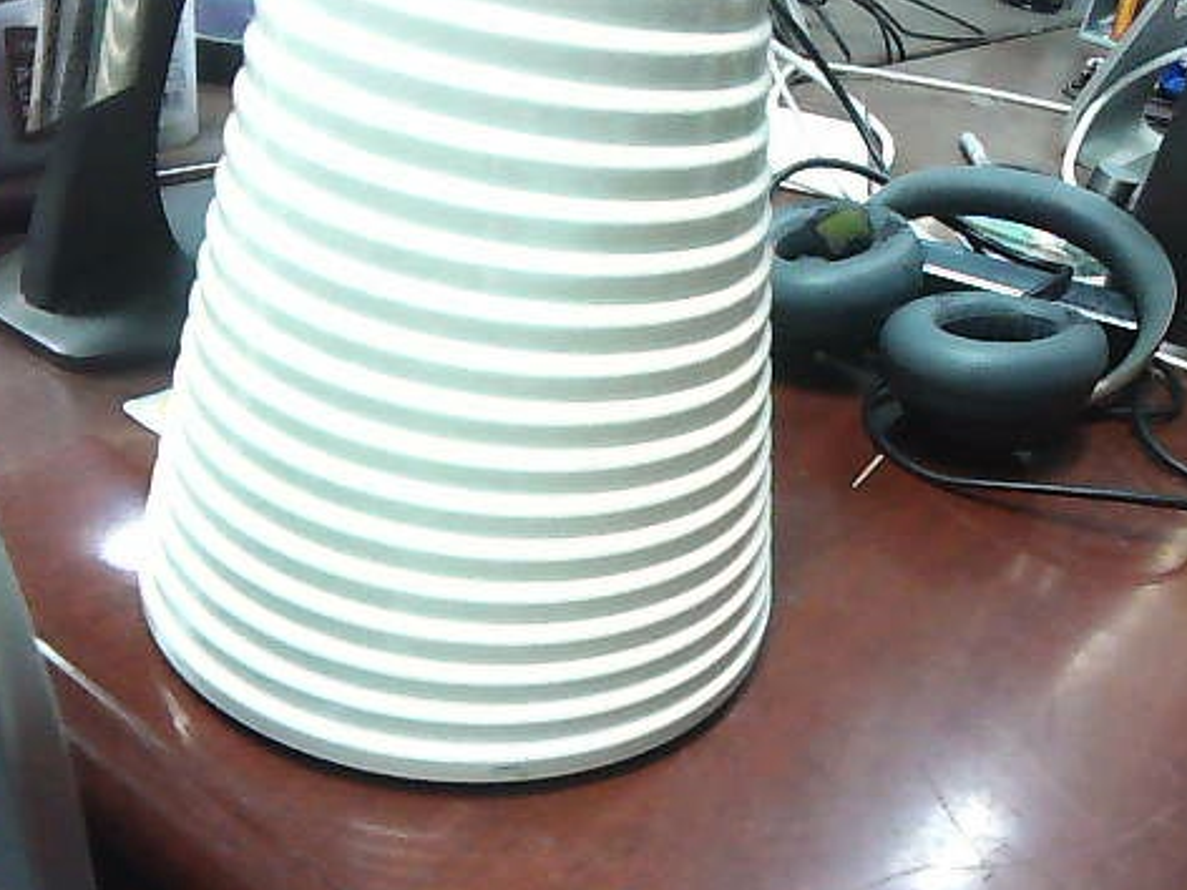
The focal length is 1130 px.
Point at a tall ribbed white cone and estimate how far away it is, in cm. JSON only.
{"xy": [476, 340], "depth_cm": 21.3}
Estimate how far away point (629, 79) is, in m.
0.209
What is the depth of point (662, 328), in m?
0.235
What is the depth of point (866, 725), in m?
0.302
